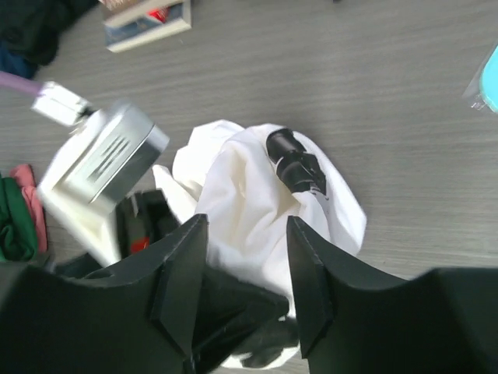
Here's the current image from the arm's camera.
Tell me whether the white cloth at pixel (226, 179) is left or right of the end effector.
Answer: left
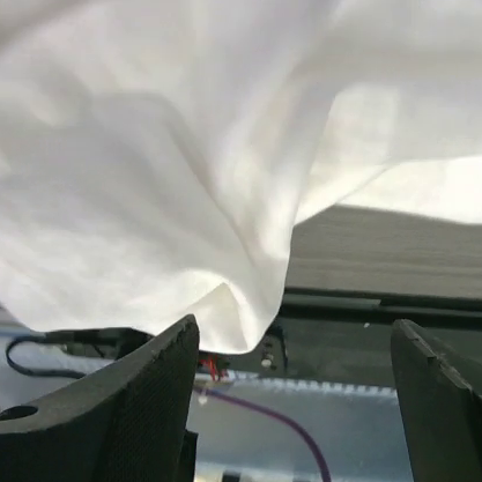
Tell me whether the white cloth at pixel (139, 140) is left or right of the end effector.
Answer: left
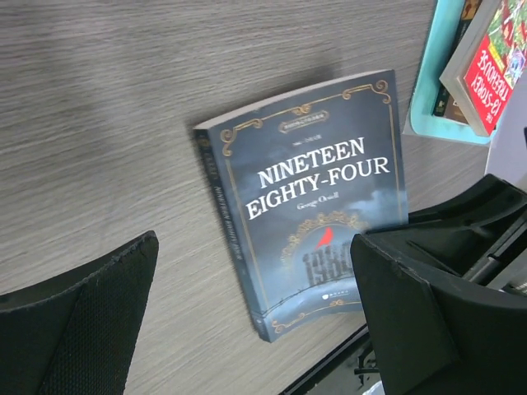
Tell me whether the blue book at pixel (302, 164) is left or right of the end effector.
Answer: right
